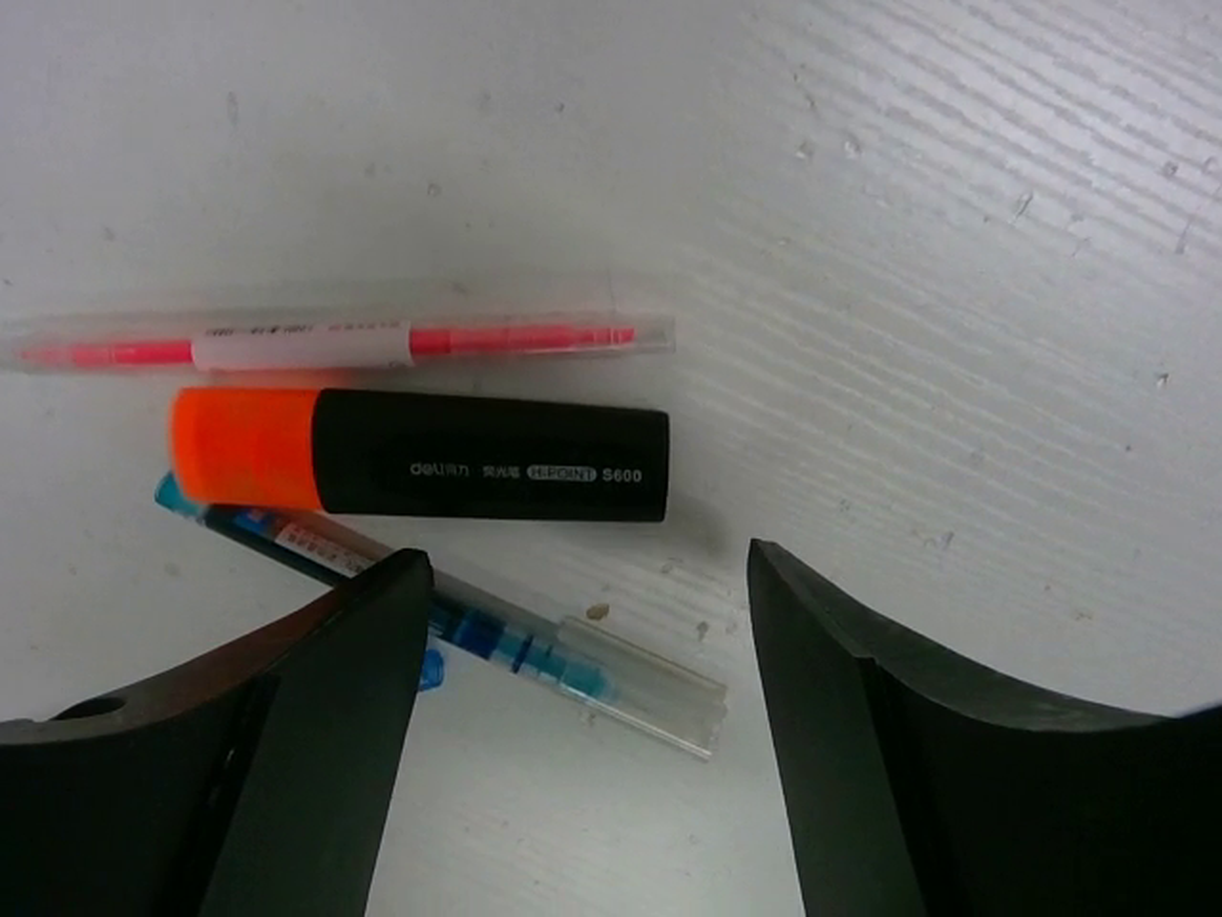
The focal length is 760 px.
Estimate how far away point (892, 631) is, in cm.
9.7
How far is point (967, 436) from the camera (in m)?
0.154
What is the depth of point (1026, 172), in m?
0.138
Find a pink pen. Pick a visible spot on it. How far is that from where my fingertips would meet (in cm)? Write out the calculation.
Where the fingertips would meet: at (588, 561), depth ≈ 14.9 cm
Pink pen: at (333, 342), depth ≈ 15.7 cm
Forward = object depth - fingertip depth = 15.7 - 14.9 = 0.8 cm
Right of the fingertips ≈ -5.4 cm
Down from the fingertips ≈ -4.4 cm
Straight-line distance = √(forward² + right² + down²) = √(0.8² + (-5.4)² + (-4.4)²) = 7.0 cm
